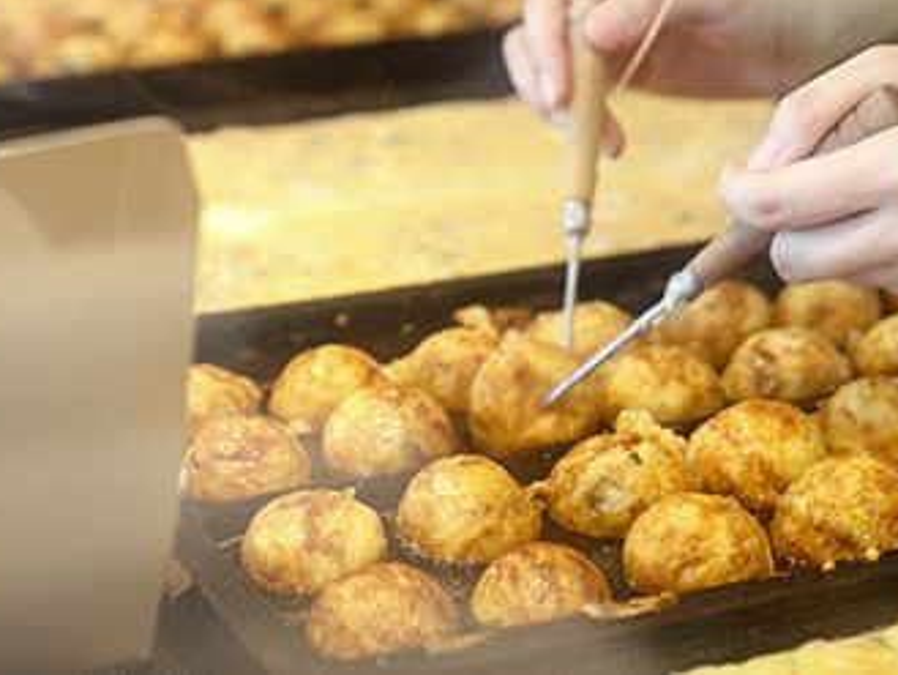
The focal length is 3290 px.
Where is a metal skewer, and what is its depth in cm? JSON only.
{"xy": [735, 239], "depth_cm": 96.9}
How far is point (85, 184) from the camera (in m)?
0.83
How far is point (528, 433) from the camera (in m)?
1.03
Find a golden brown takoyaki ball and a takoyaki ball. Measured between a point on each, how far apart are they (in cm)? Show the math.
Golden brown takoyaki ball: pixel (694, 545), depth ≈ 95.8 cm
Takoyaki ball: pixel (844, 512), depth ≈ 97.8 cm
Offset across the image ≈ 4.5 cm
Depth offset = 97.8 − 95.8 = 2.0 cm
Distance = √(offset across the image² + depth offset²) = √(4.5² + 2.0²) = 4.9 cm
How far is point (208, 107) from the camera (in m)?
1.47
